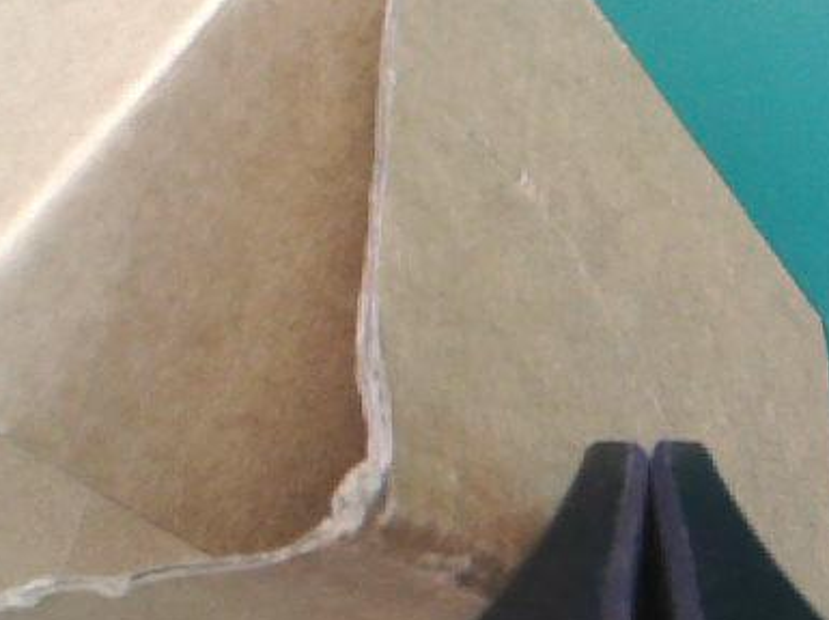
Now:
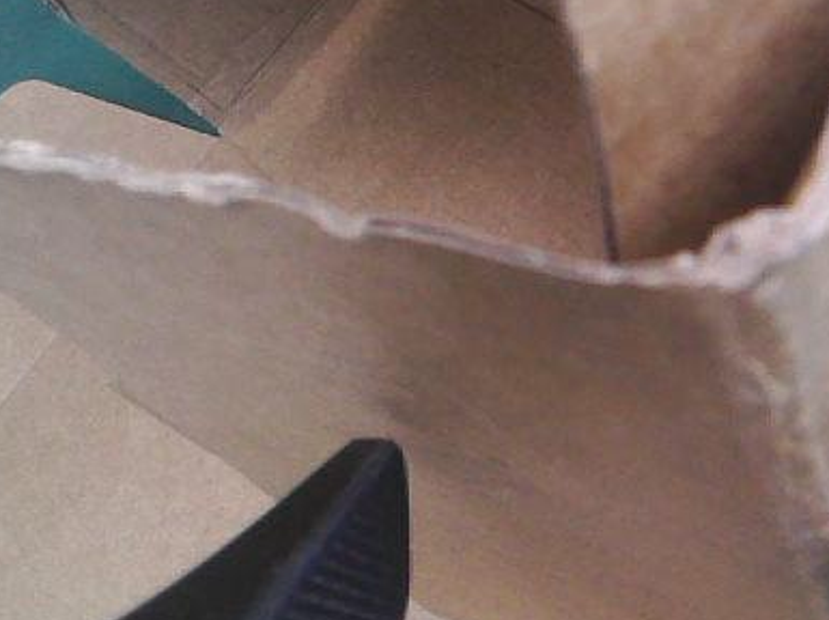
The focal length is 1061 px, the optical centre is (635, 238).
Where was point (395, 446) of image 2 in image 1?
on the gripper
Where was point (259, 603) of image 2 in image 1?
on the gripper
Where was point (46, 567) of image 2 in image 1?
out of view
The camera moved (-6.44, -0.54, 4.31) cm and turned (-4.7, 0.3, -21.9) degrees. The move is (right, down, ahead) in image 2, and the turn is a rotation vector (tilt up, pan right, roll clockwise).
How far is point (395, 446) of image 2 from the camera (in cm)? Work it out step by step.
Match in image 1: it moves with the camera, so can't triangulate
Depth by eye ≈ 11.5 cm
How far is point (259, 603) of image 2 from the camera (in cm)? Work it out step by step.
Match in image 1: it moves with the camera, so can't triangulate
Depth by eye ≈ 8.4 cm
